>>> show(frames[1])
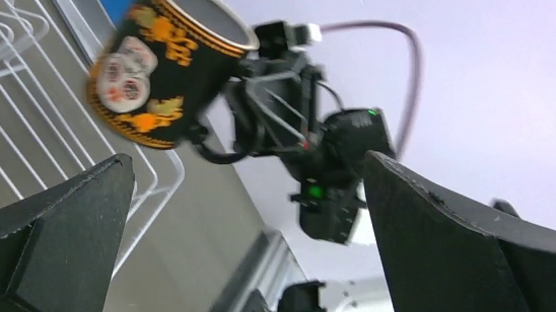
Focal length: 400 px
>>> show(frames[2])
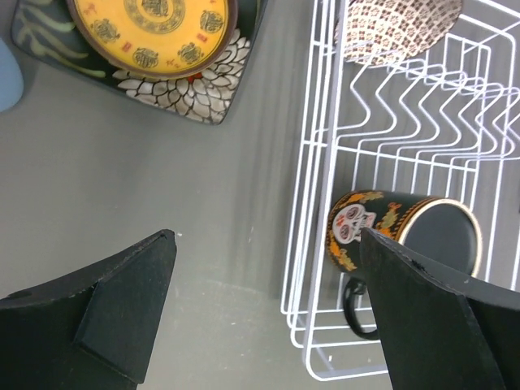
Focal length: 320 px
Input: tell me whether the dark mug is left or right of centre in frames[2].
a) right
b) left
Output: a)
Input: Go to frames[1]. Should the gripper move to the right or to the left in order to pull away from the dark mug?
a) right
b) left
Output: a)
